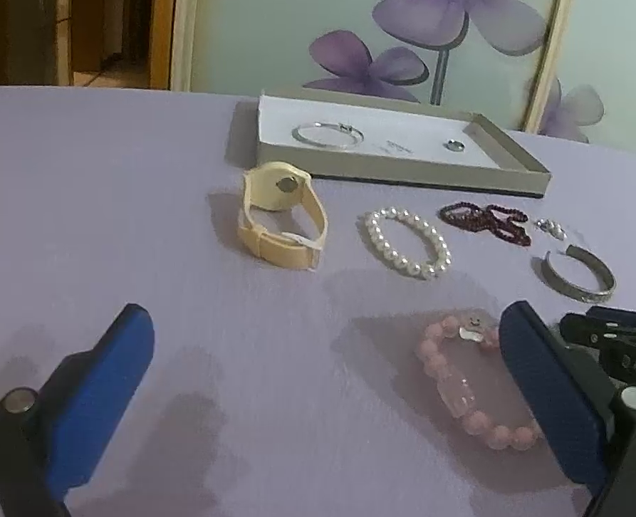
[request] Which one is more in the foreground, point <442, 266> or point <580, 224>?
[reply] Point <442, 266> is nearer the lens.
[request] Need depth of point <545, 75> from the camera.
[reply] I'd say 875 mm.
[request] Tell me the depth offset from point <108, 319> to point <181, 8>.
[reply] It's 495 mm deeper.
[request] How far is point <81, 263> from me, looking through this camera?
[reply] Close to 238 mm.
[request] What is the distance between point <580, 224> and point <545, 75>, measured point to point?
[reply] Estimated: 698 mm.
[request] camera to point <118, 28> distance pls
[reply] I'd say 3015 mm.
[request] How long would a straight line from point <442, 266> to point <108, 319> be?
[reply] roughly 206 mm
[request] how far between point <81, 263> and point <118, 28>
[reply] Somewhere around 3692 mm.
